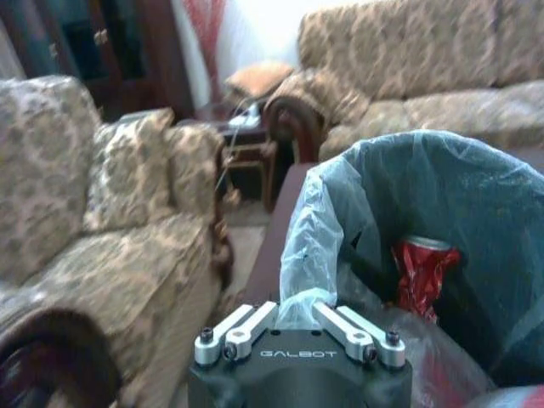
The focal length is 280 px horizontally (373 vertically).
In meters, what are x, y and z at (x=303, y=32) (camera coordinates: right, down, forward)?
(0.208, -0.964, 2.033)

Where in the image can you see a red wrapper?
(422,268)

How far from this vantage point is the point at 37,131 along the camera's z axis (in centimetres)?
124.6

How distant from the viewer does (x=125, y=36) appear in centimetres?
227.1

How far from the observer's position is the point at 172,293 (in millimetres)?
1036

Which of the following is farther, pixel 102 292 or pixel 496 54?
pixel 496 54

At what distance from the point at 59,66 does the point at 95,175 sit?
1.868 meters

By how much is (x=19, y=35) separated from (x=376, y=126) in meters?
3.249

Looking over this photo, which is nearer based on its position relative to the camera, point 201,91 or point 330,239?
point 330,239

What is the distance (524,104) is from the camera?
1.495 meters

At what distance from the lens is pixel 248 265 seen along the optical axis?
1.723 m

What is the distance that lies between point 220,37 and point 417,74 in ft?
5.504

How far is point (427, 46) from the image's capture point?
1848mm

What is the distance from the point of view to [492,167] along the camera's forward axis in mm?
232

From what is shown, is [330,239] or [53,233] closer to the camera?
[330,239]

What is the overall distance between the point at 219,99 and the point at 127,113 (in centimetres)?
85.7

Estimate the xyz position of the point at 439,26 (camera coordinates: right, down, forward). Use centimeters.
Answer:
(108.1, -89.2, 181.2)

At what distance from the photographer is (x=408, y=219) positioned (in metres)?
0.283
